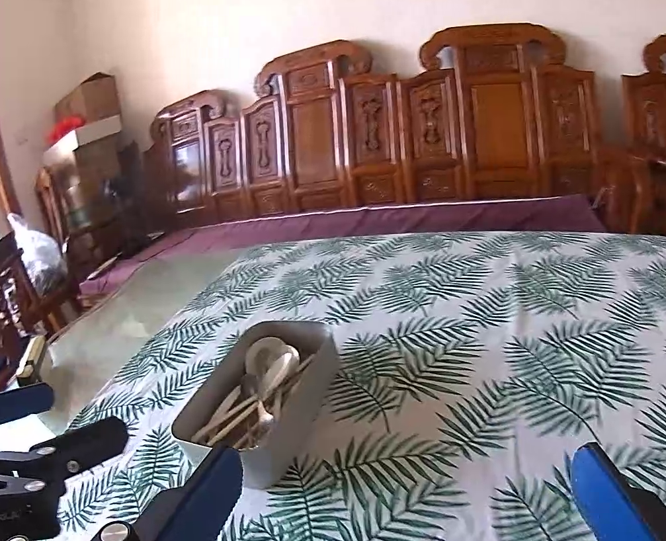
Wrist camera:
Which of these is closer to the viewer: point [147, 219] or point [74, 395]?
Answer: Point [74, 395].
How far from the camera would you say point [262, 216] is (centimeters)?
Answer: 171.3 centimetres.
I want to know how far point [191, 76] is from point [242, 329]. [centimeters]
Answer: 162.5 centimetres.
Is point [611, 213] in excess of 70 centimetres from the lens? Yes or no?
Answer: Yes.
